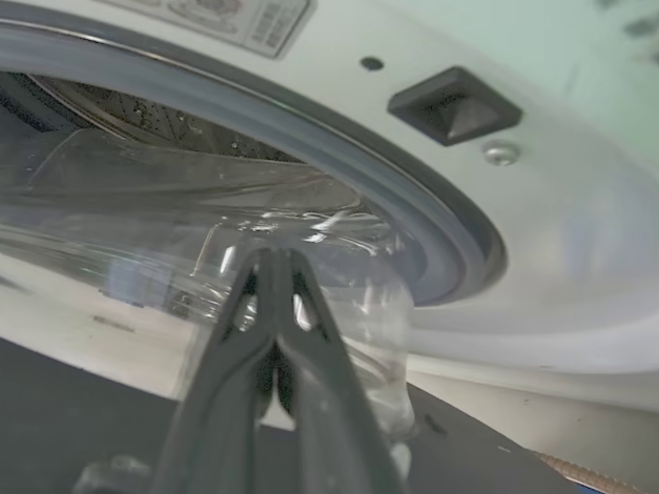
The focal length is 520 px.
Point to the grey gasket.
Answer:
[187, 77]

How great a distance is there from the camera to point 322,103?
131 millimetres

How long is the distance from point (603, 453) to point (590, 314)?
12.60 inches

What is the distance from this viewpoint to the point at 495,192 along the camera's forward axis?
15.7 centimetres

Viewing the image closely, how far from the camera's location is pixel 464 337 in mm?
377

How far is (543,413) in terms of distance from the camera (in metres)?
0.529

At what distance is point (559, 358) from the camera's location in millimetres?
336

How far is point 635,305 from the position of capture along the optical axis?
0.220 m

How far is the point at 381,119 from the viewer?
0.430ft

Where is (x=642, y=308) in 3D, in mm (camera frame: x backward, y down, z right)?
(-222, 24, 125)

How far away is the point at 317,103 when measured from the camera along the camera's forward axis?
13.1 cm

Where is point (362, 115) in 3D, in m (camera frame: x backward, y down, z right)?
(-0.131, -0.033, 0.008)
